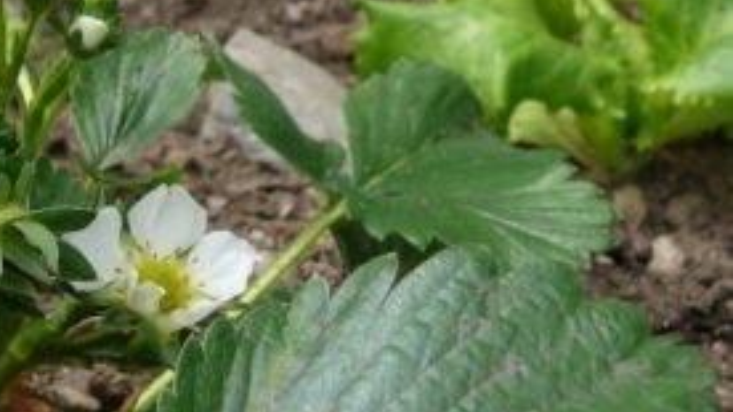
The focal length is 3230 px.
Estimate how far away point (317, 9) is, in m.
0.81
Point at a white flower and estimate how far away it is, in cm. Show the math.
Pixel: (165, 259)
Opposite edges: (65, 237), (248, 280)
Size in pixels = √((248 − 65)² + (280 − 237)²) = 188 px
Physical size ≈ 3.3 cm
Depth = focal length × physical size ÷ size in pixels = 3230 × 3.3 ÷ 188 = 56.7 cm
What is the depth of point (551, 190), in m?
0.61
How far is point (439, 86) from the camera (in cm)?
65.4
